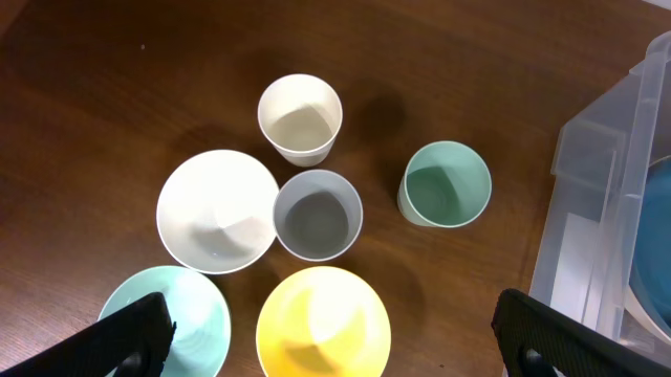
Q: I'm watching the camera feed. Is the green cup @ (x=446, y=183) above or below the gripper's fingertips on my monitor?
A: above
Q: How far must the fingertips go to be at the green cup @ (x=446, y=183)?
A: 30.3 centimetres
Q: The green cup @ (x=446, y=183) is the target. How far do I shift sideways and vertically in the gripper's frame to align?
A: 12.0 centimetres to the right, 8.5 centimetres down
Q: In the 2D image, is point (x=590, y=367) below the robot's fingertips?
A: yes
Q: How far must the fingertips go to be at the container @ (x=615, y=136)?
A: 31.1 centimetres
